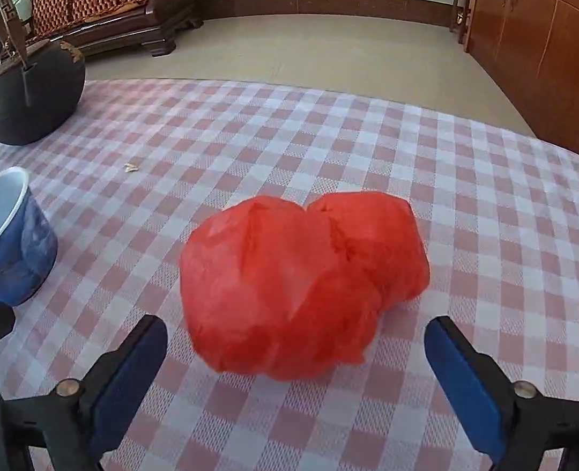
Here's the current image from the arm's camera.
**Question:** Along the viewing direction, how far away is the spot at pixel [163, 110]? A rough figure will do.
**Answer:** Around 11in.

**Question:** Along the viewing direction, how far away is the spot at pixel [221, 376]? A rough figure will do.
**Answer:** Around 5in.

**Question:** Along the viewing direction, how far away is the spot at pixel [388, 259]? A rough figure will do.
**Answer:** Around 4in.

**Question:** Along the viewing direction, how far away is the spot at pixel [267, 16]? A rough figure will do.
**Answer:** Around 79in.

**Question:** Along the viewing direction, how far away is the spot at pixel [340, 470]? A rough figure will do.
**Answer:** Around 4in.

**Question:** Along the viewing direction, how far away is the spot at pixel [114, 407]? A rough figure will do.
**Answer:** Around 3in.

